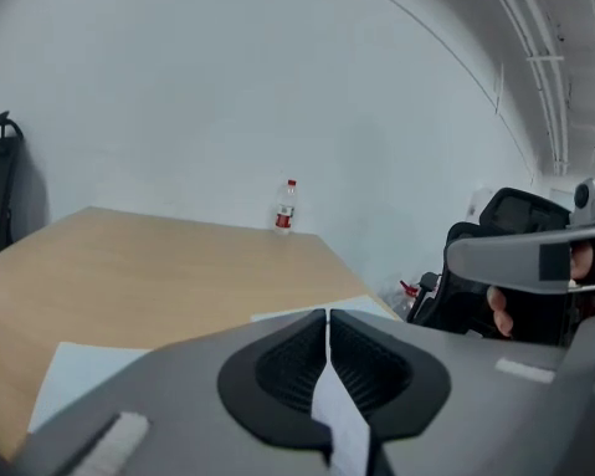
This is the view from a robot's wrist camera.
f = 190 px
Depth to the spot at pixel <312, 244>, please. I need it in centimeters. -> about 77.2cm
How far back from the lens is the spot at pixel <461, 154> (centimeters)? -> about 97.0cm
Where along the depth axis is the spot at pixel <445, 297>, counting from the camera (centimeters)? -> about 63.1cm
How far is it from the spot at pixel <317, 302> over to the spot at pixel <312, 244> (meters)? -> about 0.367m
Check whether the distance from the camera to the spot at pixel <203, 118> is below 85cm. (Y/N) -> Y
